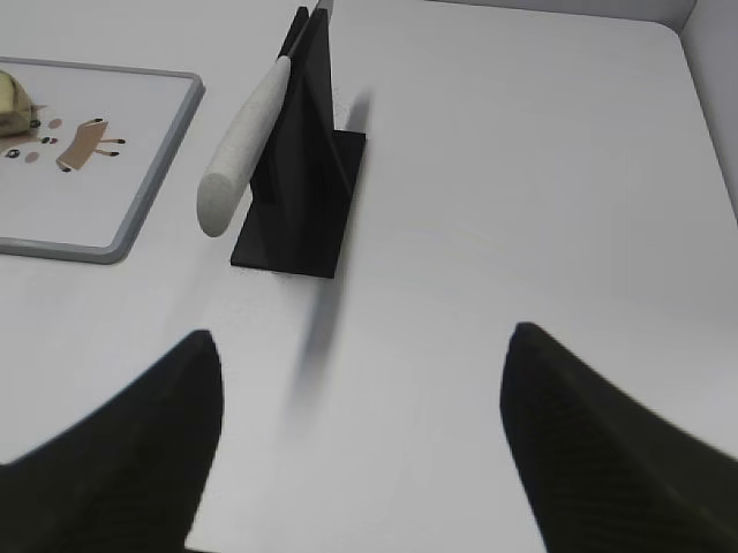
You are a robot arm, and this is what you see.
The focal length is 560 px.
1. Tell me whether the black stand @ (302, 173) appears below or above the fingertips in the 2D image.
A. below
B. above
B
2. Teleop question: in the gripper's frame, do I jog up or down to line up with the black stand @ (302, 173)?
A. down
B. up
A
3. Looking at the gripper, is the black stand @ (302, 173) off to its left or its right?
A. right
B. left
B
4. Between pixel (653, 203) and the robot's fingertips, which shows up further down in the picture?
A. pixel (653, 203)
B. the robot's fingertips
B
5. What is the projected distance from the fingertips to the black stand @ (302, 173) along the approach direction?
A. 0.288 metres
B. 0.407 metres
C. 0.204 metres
A
